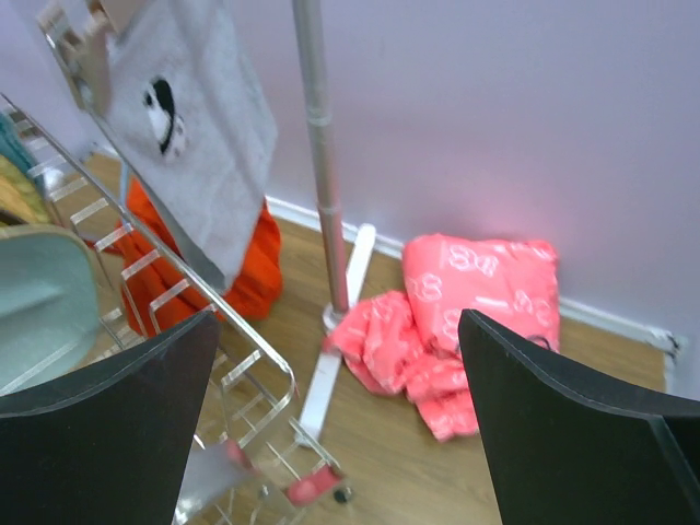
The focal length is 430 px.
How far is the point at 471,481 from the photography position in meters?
0.533

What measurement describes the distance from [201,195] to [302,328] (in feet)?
1.022

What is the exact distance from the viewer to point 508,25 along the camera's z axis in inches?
17.52

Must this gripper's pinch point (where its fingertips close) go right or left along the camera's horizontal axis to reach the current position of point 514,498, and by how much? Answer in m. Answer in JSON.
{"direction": "right", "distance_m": 0.044}

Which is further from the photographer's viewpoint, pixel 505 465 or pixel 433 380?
pixel 433 380

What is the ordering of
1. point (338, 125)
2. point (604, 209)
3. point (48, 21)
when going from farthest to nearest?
1. point (338, 125)
2. point (604, 209)
3. point (48, 21)

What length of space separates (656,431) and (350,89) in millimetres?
585

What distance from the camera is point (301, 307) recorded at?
67.7cm

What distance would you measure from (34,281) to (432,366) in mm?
467

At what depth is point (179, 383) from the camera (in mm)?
118

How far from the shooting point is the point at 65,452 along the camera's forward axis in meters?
0.072

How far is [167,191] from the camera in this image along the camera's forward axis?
0.336 meters

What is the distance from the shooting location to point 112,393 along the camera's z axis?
0.281 ft

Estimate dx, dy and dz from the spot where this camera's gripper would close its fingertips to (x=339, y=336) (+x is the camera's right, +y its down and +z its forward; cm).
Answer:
(-1.2, 7.9, 44.5)

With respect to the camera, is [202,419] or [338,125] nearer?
[202,419]

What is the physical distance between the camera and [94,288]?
0.253 metres

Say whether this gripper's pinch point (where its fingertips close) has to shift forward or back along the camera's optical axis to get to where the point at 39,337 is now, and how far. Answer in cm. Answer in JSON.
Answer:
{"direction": "forward", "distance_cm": 11.5}

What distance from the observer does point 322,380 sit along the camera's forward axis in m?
0.589

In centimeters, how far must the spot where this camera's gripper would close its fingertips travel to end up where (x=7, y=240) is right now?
16.4

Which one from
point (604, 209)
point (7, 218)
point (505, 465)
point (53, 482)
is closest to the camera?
point (53, 482)

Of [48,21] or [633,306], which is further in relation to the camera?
[633,306]

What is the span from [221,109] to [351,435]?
16.72 inches

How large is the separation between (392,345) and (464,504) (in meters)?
0.210

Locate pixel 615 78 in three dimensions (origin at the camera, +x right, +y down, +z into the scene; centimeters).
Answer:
(27.2, -19.3, 44.0)

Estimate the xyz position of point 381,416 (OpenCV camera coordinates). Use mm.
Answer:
(38, 205, 580)

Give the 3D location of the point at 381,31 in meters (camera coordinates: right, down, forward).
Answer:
(0.033, -0.275, 0.503)

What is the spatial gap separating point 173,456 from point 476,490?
513 mm
